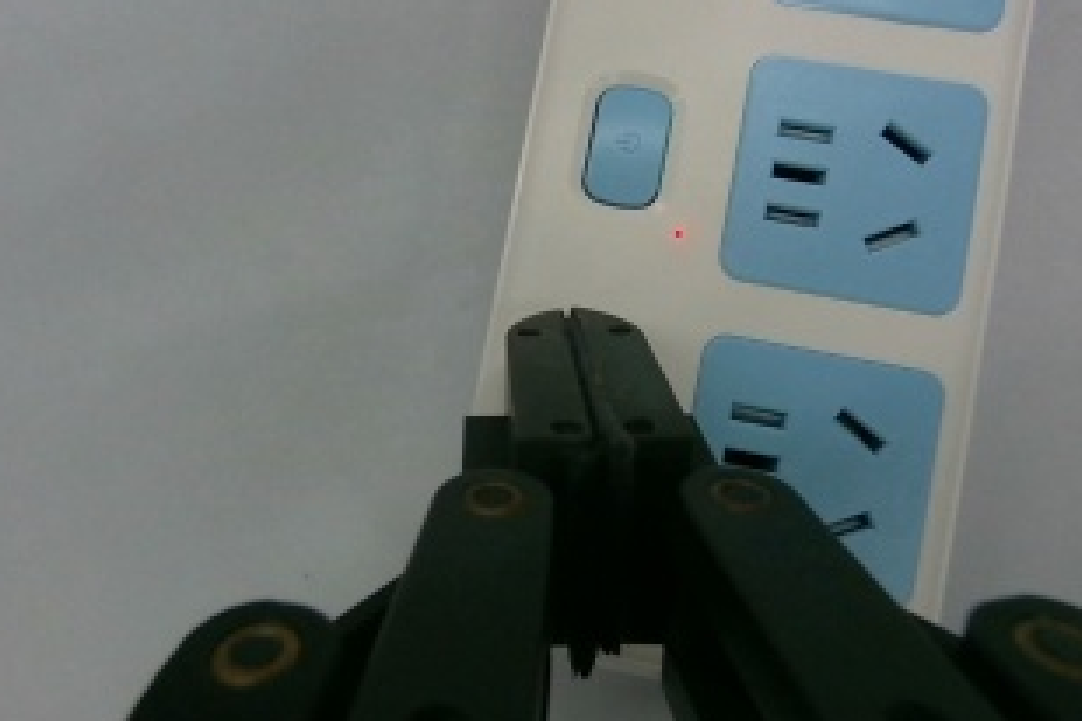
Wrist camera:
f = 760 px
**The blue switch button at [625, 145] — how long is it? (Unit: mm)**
About 17 millimeters, I think.

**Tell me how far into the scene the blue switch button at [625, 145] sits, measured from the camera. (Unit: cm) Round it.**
It's about 11 centimeters away.

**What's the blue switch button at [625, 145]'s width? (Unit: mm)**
About 11 millimeters, judging by the image.

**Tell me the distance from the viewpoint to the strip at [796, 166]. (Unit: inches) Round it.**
I'd estimate 4 inches.

